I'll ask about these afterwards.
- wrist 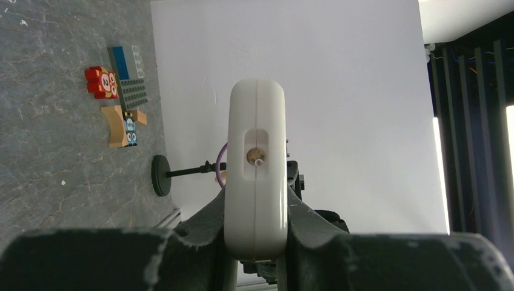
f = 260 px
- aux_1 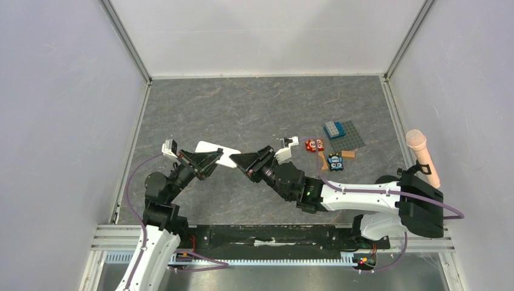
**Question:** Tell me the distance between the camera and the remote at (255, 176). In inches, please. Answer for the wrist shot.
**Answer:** ~2.6 in

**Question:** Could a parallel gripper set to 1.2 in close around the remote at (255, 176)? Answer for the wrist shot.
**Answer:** yes

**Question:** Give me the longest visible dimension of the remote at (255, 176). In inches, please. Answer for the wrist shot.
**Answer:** ~1.9 in

